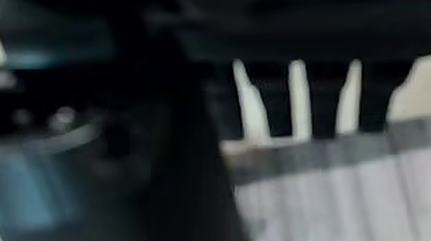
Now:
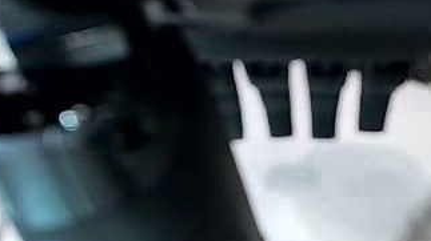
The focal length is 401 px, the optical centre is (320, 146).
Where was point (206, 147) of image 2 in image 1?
on the gripper
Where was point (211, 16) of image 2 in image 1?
on the gripper
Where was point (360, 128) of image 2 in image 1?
on the gripper
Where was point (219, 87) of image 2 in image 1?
on the gripper
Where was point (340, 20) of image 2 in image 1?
on the gripper
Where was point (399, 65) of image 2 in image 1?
on the gripper
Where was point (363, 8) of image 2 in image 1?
on the gripper
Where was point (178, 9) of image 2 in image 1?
on the gripper
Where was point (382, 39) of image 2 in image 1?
on the gripper
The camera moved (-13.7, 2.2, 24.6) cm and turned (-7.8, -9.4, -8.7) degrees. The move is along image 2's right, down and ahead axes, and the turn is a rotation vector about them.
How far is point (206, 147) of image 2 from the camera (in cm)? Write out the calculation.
In image 1: it moves with the camera, so can't triangulate
Estimated depth: about 7.4 cm
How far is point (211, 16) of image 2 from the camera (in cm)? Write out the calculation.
In image 1: it moves with the camera, so can't triangulate
Estimated depth: about 6.2 cm
